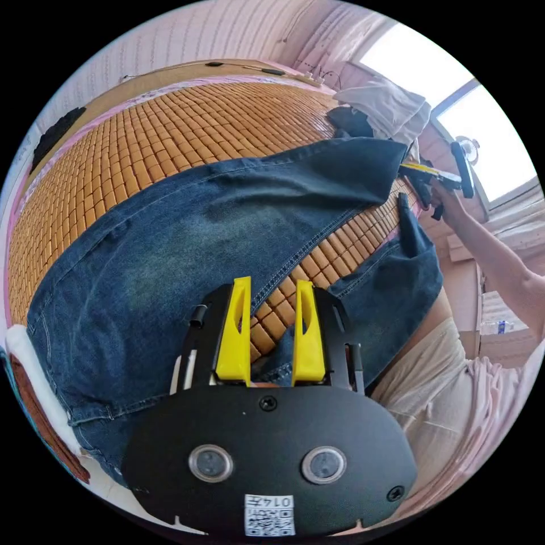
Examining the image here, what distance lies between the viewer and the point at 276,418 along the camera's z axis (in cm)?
4.1

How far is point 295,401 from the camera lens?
0.046 meters

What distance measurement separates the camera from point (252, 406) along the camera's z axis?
0.147 ft

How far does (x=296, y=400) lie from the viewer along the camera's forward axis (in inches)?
1.84

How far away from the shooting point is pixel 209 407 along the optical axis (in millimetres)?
42

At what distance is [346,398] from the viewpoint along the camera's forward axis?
0.151 ft

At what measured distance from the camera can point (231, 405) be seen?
44mm

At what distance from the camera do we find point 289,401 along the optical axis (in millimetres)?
46
